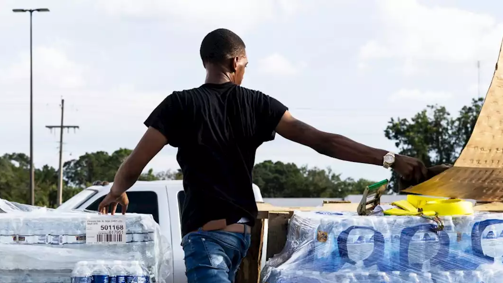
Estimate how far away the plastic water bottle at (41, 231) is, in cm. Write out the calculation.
Opposite edges: (41, 219), (40, 244)
Actual span ~ 17.1 cm
Span in the image = sqrt((41 - 40)**2 + (244 - 219)**2) = 25 px
Focal length ~ 710 px
Distance from the camera = focal length * actual span / span in the image = 710 * 17.1 / 25 = 485.6 cm
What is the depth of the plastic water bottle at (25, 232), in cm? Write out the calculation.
Opposite edges: (26, 218), (26, 244)
Actual span ~ 18.1 cm
Span in the image = 244 - 218 = 26 px
Distance from the camera = focal length * actual span / span in the image = 710 * 18.1 / 26 = 494.3 cm
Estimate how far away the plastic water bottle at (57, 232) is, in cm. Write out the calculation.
Opposite edges: (57, 218), (57, 244)
Actual span ~ 18.4 cm
Span in the image = 244 - 218 = 26 px
Distance from the camera = focal length * actual span / span in the image = 710 * 18.4 / 26 = 502.5 cm
